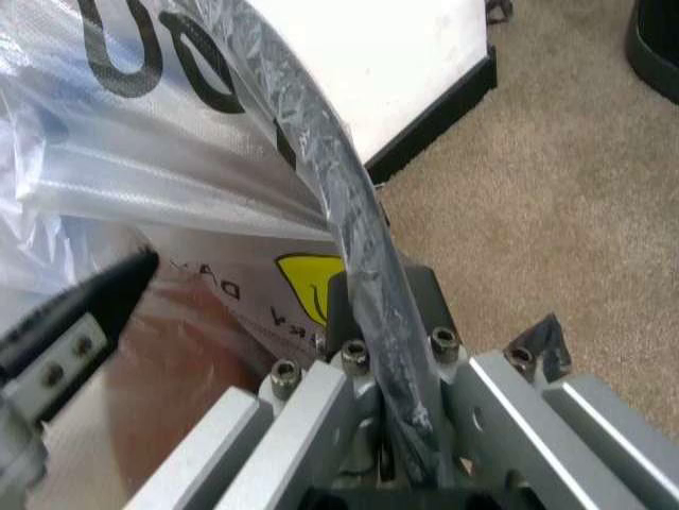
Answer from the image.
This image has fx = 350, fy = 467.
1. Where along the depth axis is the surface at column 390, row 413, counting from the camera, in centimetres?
8.6 centimetres, roughly.
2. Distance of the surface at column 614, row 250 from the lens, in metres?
0.397 metres from the camera.
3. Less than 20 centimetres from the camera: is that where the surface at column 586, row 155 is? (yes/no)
No
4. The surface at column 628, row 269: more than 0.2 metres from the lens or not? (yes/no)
Yes
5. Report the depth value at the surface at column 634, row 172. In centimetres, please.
Its depth is about 41.9 centimetres.
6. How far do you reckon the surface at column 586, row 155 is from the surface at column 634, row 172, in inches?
I get 2.1 inches.
